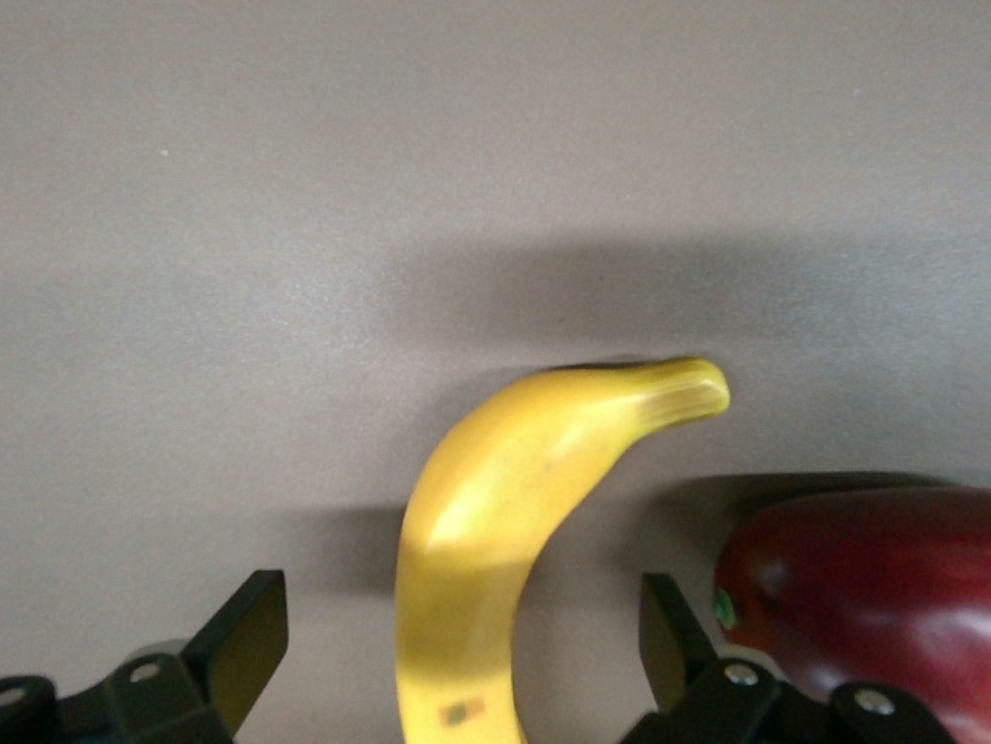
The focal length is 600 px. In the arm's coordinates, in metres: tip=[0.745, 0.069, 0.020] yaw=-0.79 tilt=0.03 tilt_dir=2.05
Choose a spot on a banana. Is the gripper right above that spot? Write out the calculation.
Banana: pixel (497, 529)
Where the gripper would land: (462, 605)
Gap right in the picture: about 0.010 m
Gap up in the picture: about 0.025 m
Picture right, in the arm's axes = (cos(yaw), sin(yaw)) = (cos(-0.79), sin(-0.79)) = (0.704, -0.710)
Picture up, in the arm's axes = (-sin(yaw), cos(yaw)) = (0.710, 0.704)
Move = gap right * picture right + gap up * picture up = 0.010 * (0.704, -0.710) + 0.025 * (0.710, 0.704) = (0.025, 0.011) m
New position = tip + move = (0.745, 0.069) + (0.025, 0.011) = (0.770, 0.080) m
Distance to move = sqrt(0.025^2 + 0.011^2) = 0.027 m
Lined up (within 0.02 m)? 0.027 >= 0.02, so no
